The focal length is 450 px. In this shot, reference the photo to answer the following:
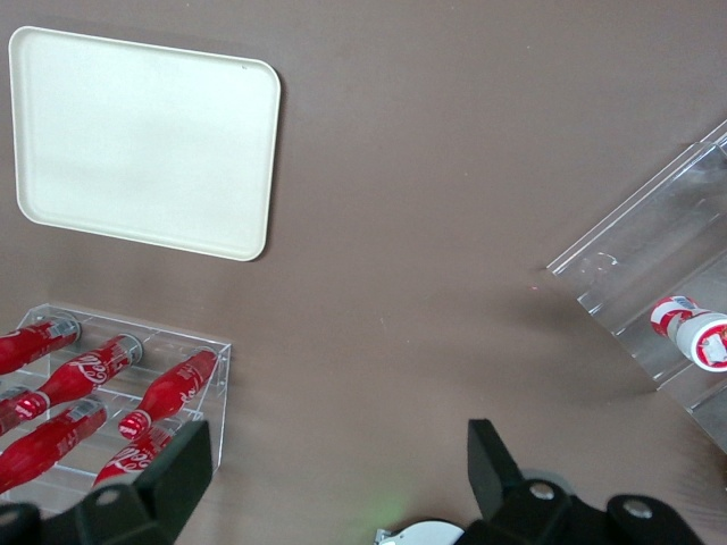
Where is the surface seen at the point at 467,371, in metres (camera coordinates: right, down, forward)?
(0.136, 0.145, 0.633)

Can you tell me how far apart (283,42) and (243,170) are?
0.165 metres

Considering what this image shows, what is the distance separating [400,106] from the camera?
55.9cm

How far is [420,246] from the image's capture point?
0.599 metres

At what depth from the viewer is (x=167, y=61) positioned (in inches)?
22.60

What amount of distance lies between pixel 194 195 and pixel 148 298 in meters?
0.169

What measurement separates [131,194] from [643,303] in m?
0.690

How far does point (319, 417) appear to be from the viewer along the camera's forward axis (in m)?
0.669

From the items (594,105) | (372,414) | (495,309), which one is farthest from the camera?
(372,414)

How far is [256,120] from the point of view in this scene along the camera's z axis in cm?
57.6

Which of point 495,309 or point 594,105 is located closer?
point 594,105

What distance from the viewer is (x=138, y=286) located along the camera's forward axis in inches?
25.54

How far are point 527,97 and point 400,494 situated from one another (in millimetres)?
582

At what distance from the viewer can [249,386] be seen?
26.33 inches

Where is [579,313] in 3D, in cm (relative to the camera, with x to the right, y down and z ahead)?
(27.7, 5.9, 59.9)

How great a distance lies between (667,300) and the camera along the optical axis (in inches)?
21.02

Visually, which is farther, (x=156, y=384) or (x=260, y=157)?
(x=260, y=157)

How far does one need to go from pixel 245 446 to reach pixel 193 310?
22.6cm

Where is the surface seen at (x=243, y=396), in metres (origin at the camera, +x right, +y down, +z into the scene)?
(-0.189, 0.191, 0.674)

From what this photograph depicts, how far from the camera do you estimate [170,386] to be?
0.541 m

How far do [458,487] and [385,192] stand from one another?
1.475ft

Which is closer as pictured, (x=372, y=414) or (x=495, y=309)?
(x=495, y=309)

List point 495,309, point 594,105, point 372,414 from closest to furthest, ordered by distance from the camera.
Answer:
point 594,105 → point 495,309 → point 372,414
